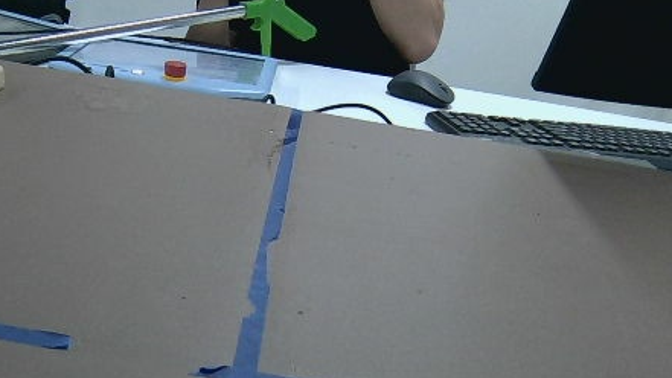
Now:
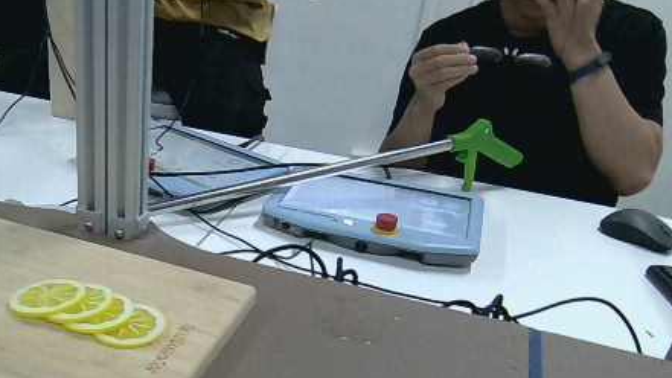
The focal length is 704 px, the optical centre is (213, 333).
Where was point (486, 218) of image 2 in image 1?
[280, 79]
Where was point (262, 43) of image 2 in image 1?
out of view
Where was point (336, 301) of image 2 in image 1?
[95, 87]
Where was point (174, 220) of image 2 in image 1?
out of view
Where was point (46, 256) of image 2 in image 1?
out of view
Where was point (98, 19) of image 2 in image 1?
out of view
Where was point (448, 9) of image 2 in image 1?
out of view
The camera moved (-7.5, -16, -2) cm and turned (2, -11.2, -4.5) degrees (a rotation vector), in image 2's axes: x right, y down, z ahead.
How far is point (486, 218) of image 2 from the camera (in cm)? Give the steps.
Same point in image 1: (280, 79)
Lens distortion: small
With the camera's turn undone = (280, 79) rotated by (-2, 11.2, 4.5) degrees = (441, 108)
Shift in y = 108 − 218 = -110 px
Pixels from centre = 108 − 333 = -225 px
Depth = (focal length × move down − pixels from centre × move ahead) / shift = (704 × (-16) − (-225) × (-2)) / (-110) = (-11264 − 450) / (-110) = -11714 / (-110) = 106.5 cm
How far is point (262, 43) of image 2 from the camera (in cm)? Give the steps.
Same point in image 1: out of view, so can't triangulate
Depth ≈ 169.1 cm
